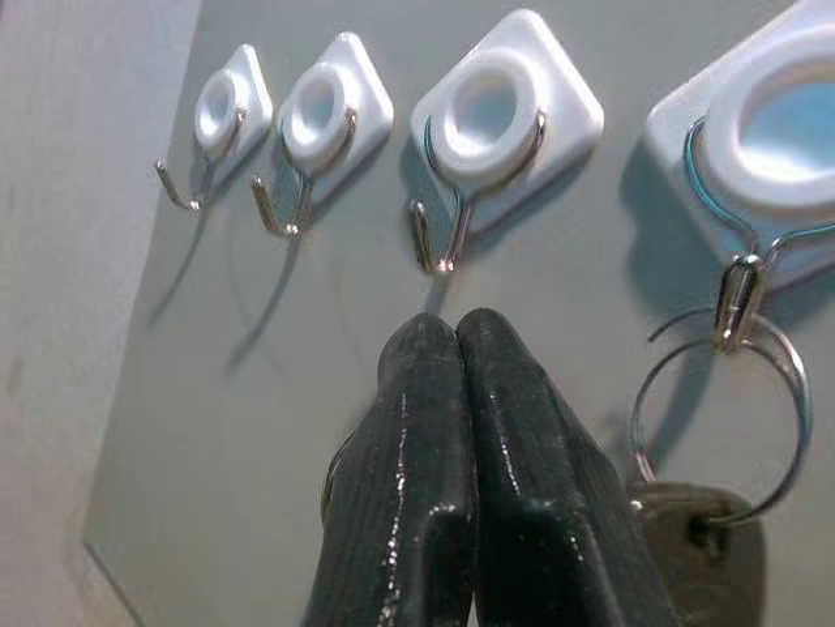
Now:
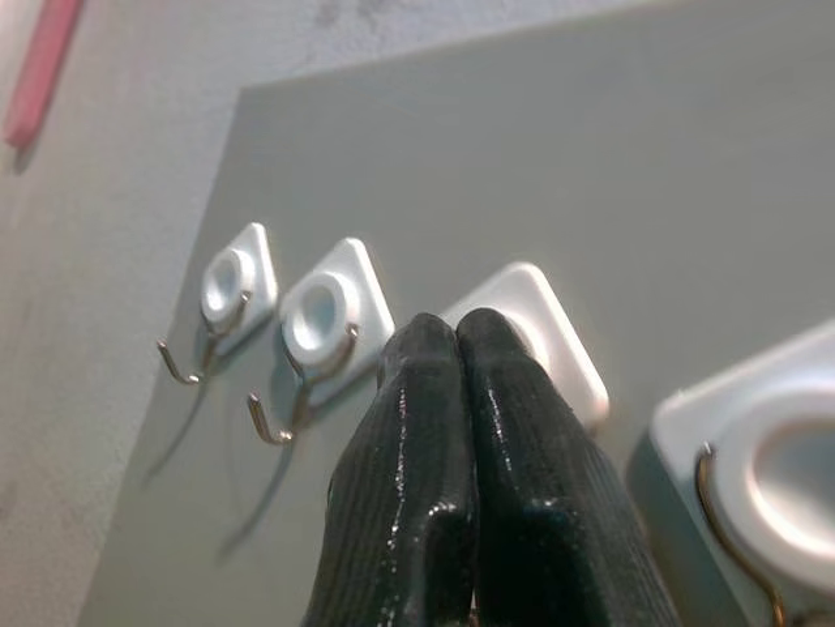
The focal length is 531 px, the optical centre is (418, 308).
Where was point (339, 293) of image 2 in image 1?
[337, 81]
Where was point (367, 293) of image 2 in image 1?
[364, 79]
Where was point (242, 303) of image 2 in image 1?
[237, 124]
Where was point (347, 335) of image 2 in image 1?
[346, 122]
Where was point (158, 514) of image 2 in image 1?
[167, 344]
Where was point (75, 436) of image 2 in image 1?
[75, 302]
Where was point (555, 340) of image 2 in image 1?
[551, 71]
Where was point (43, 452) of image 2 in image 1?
[45, 325]
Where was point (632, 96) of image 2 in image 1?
out of view
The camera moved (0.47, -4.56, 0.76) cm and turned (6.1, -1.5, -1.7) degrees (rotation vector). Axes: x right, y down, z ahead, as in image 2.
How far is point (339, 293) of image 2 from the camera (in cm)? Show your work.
Same point in image 1: (337, 81)
Lens distortion: small
Corrected for the turn = (337, 81) rotated by (-6.1, 1.5, 1.7) degrees = (360, 144)
Shift in y = 144 - 293 = -149 px
Pixels from centre = 144 - 308 = -164 px
Depth = (focal length × move down - pixels from centre × move ahead) / shift = (531 × (-4.56) - (-164) × 0.76) / (-149) = (-2421.36 - (-124.64)) / (-149) = -2296.72 / (-149) = 15.4 cm
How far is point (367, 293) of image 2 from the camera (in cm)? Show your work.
Same point in image 1: (364, 79)
Lens distortion: small
Corrected for the turn = (364, 79) rotated by (-6.1, 1.5, 1.7) degrees = (386, 143)
Shift in y = 143 - 293 = -150 px
Pixels from centre = 143 - 308 = -165 px
Depth = (focal length × move down - pixels from centre × move ahead) / shift = (531 × (-4.56) - (-165) × 0.76) / (-150) = (-2421.36 - (-125.4)) / (-150) = -2295.96 / (-150) = 15.3 cm
